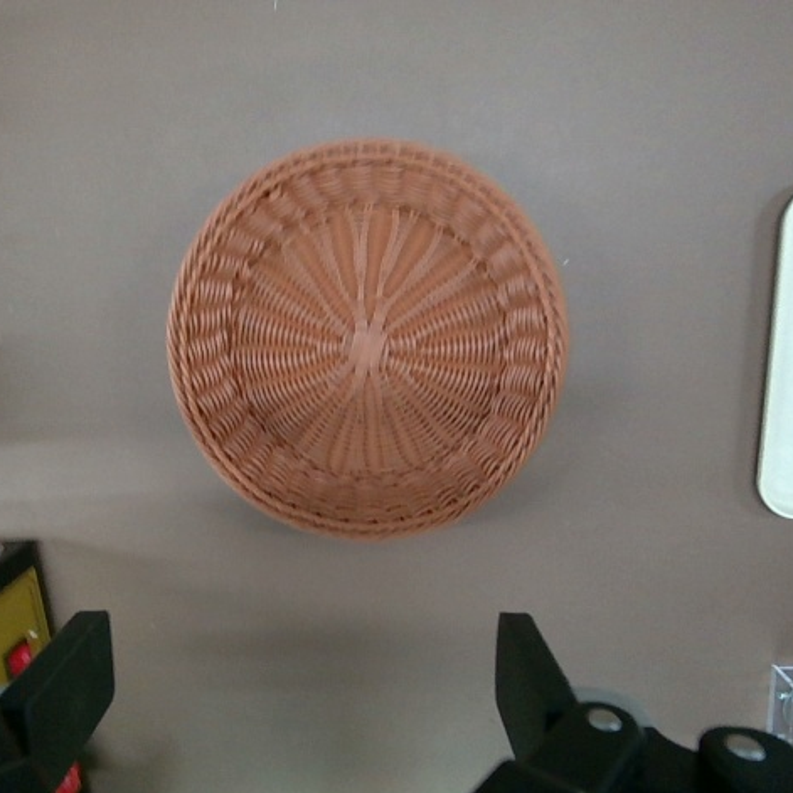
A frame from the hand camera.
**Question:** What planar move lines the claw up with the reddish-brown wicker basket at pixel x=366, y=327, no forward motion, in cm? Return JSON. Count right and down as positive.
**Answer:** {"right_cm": 2.0, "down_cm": -6.0}

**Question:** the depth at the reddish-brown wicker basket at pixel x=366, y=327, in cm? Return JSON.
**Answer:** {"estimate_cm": 51.5}

